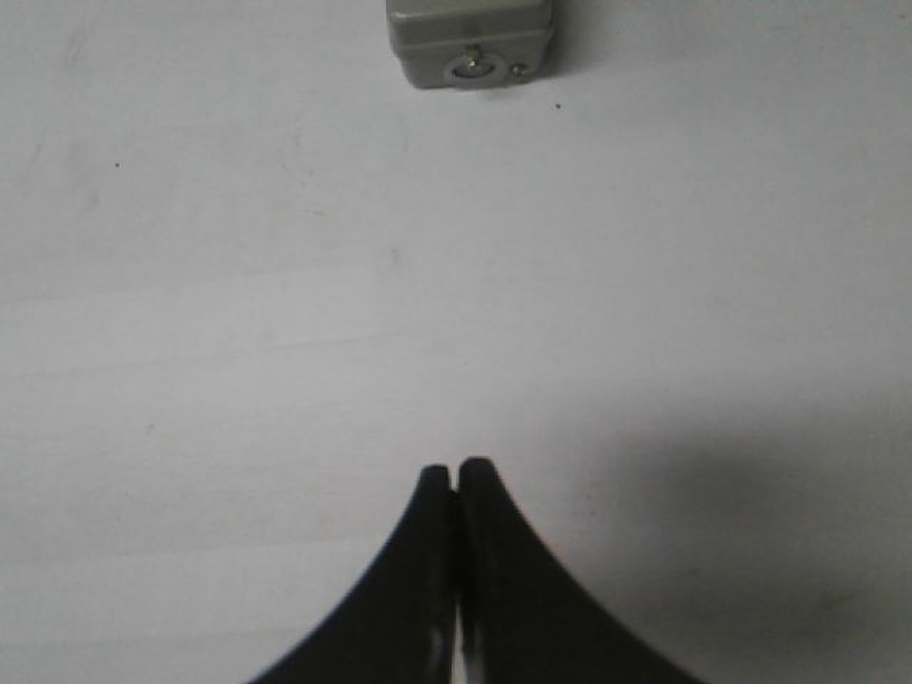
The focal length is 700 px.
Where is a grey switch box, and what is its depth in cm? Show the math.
Pixel: (463, 43)
Opposite edges: (392, 44), (547, 44)
Span in pixels = 547 − 392 = 155 px
Real span ≈ 5.7 cm
Distance from the camera = focal length × real span ÷ span in pixels = 700 × 5.7 ÷ 155 = 25.7 cm
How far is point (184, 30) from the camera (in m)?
0.303
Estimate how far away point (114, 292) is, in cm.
28.6
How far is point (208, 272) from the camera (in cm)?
28.6
